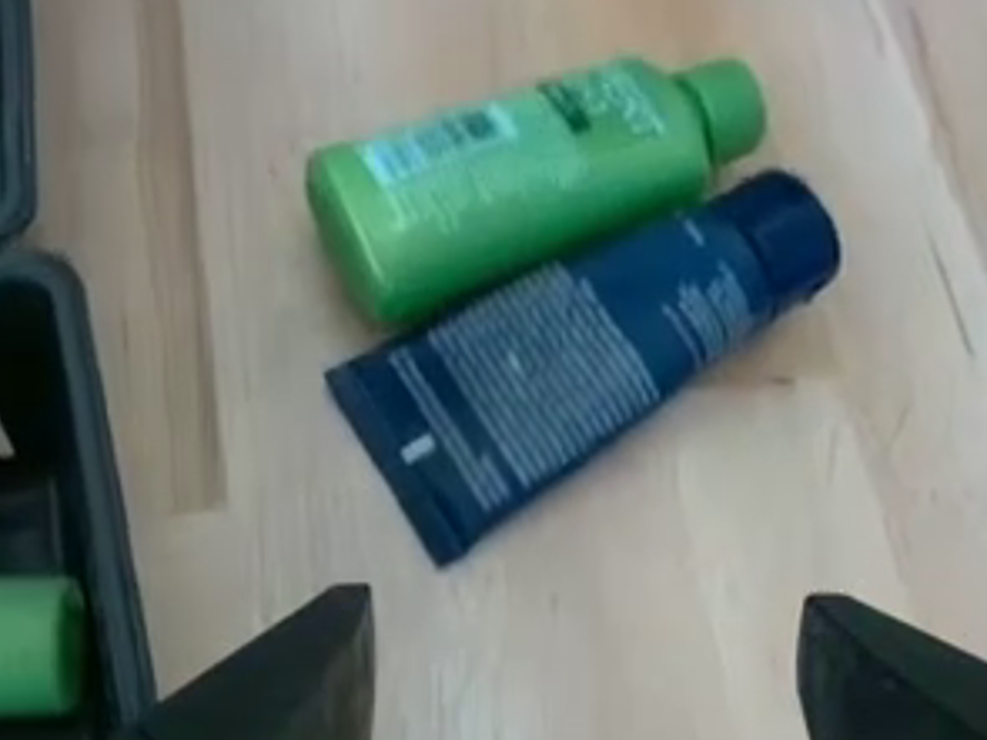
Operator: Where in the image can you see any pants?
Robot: I can't find the pants in this picture.
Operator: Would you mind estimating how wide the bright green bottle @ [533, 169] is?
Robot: ~0.035 metres
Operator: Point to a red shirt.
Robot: I can't tell, because I don't see any red shirt.
